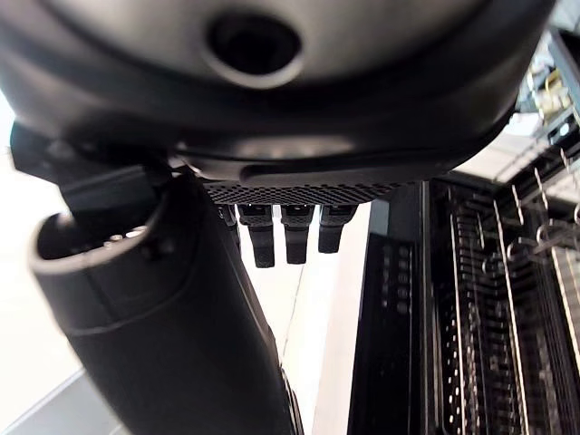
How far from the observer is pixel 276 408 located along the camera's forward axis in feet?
0.251

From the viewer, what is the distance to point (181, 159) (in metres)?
0.057

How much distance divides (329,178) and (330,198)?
0.038 metres

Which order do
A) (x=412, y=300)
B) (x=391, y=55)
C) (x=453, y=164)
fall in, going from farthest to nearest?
(x=412, y=300)
(x=453, y=164)
(x=391, y=55)

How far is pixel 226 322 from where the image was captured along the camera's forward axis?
0.061 meters

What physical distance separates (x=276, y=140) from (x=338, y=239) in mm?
124

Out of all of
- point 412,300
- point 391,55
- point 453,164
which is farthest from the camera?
point 412,300

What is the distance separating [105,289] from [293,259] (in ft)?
0.465

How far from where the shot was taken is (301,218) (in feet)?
0.498

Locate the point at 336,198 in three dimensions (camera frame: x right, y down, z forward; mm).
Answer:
(18, -11, 105)

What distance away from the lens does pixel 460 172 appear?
529 mm

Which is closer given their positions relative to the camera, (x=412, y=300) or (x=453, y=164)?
(x=453, y=164)

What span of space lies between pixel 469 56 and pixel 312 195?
6.3 centimetres

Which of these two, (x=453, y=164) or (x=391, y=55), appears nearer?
(x=391, y=55)

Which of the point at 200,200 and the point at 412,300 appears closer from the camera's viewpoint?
the point at 200,200

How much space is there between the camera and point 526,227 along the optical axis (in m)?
0.494

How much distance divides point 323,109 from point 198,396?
6.5cm

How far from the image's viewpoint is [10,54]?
0.126 feet

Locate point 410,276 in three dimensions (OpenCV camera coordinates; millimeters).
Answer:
(186, 75, 421)

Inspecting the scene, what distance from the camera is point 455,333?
1.356ft

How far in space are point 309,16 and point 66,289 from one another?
0.059 meters

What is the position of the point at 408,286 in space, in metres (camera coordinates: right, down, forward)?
(0.180, 0.088, 0.414)

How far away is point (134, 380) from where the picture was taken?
55mm
